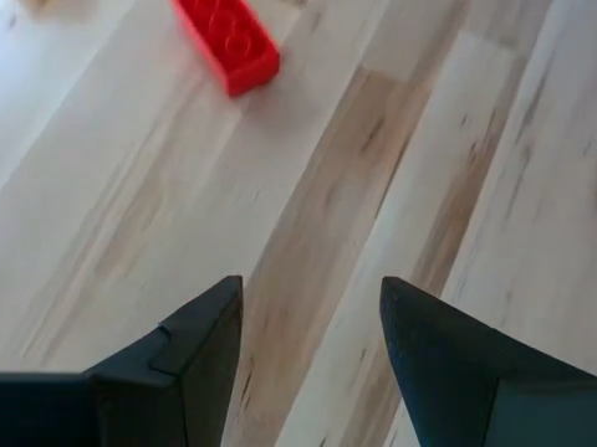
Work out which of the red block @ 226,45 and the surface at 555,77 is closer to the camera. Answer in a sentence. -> Checking the red block @ 226,45 against the surface at 555,77, the one with less depth is the red block @ 226,45.
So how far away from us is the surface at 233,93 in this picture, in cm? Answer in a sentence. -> The distance from the camera to the surface at 233,93 is 21.5 centimetres.
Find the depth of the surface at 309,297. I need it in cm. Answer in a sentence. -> The surface at 309,297 sits 19.4 centimetres from the camera.
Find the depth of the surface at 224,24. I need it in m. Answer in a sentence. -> The surface at 224,24 sits 0.207 metres from the camera.
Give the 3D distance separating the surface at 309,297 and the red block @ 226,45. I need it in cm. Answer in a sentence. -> Measured point to point, the surface at 309,297 and the red block @ 226,45 are 13.3 centimetres apart.
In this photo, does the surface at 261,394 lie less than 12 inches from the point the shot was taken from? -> Yes
